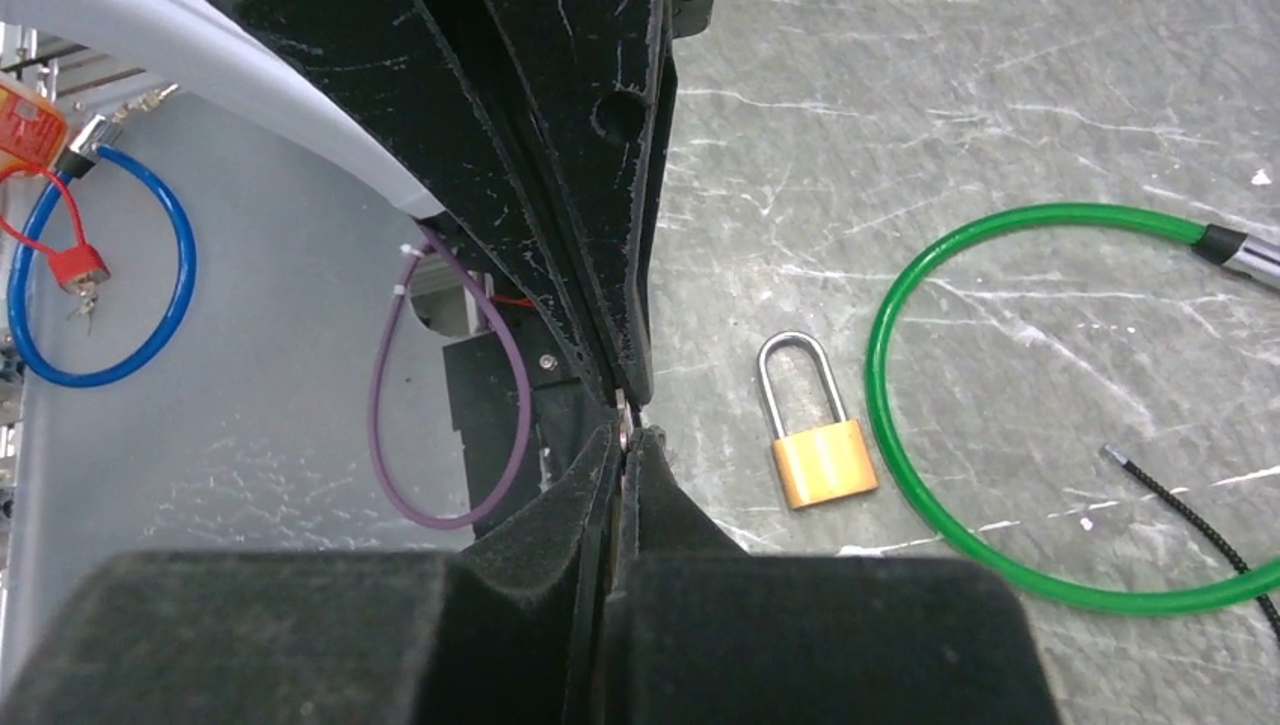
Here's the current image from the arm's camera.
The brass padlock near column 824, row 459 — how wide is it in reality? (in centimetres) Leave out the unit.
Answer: 4.8
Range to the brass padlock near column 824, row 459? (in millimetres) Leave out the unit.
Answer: 409
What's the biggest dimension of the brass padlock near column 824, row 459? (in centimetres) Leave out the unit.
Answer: 11.6
